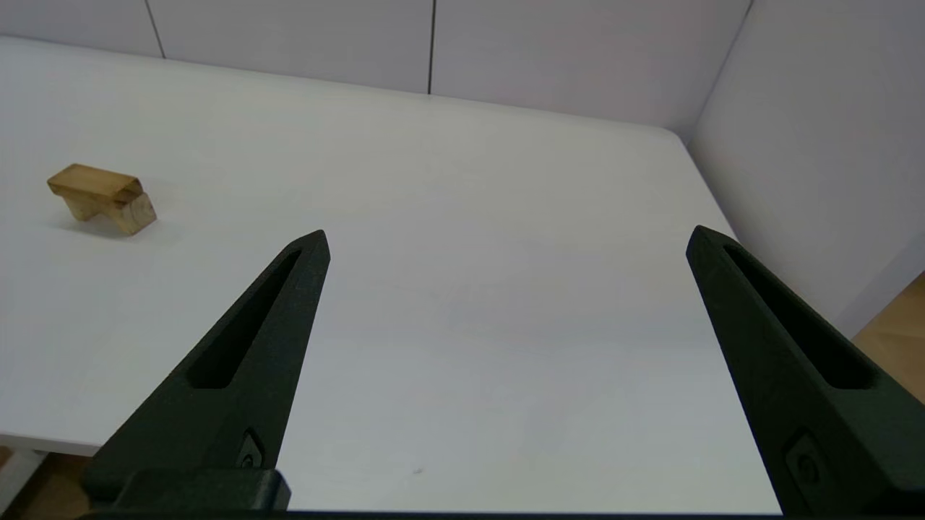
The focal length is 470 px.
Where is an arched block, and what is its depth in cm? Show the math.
Pixel: (101, 197)
Edge pixels: (97, 215), (109, 171)
Apparent span = √((109 - 97)² + (215 - 171)²) = 46 px
Real span ≈ 3.7 cm
Depth = focal length · real span / apparent span = 470 · 3.7 / 46 = 37.8 cm
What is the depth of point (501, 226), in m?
0.447
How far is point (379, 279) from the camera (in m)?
0.377
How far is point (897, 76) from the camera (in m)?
0.347
